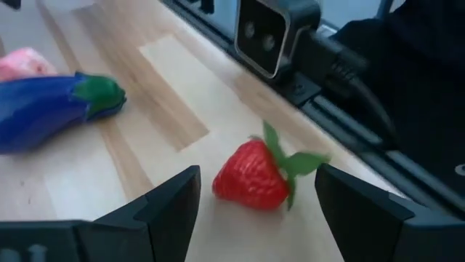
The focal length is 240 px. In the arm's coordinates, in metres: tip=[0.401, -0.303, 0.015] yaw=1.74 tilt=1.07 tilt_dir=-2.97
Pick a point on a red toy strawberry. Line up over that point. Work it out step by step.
Red toy strawberry: at (254, 182)
Where the gripper would land: (256, 174)
Error right in the picture ≈ -0.001 m
Error up in the picture ≈ -0.007 m
Picture right, in the arm's axes = (cos(yaw), sin(yaw)) = (cos(1.74), sin(1.74)) = (-0.168, 0.986)
Picture up, in the arm's axes = (-sin(yaw), cos(yaw)) = (-0.986, -0.168)
Move = error right × picture right + error up × picture up = -0.001 × (-0.168, 0.986) + (-0.007) × (-0.986, -0.168) = (0.007, 0.000) m
Goal = tip + move = (0.401, -0.303) + (0.007, 0.000) = (0.408, -0.303) m
Distance to move = √(0.007² + 0.000²) = 0.007 m
Lined up to begin with (within 0.02 m)? 0.007 < 0.02, so yes
